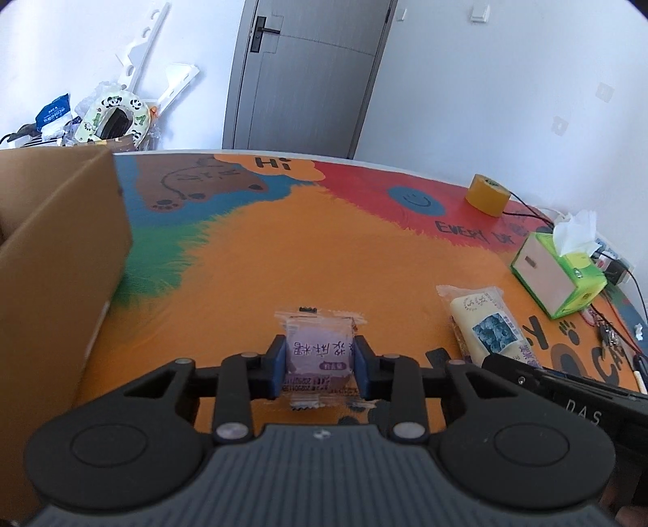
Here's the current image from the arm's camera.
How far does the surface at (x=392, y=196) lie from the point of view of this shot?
0.411 m
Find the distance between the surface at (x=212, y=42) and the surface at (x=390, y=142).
1.141 m
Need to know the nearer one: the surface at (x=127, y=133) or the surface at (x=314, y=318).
The surface at (x=314, y=318)
